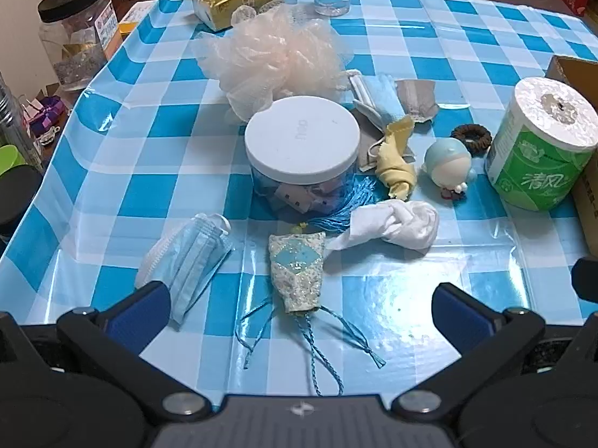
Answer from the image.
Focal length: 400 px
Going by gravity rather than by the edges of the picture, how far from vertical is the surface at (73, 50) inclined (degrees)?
5

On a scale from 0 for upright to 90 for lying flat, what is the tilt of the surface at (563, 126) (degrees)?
89

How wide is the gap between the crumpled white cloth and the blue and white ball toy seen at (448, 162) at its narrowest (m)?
0.040

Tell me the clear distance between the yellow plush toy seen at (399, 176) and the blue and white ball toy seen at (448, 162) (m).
0.010

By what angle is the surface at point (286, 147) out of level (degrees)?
0

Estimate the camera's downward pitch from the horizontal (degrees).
56

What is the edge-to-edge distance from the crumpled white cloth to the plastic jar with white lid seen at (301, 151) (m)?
0.021

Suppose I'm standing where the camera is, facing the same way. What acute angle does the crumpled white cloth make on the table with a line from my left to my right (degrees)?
5

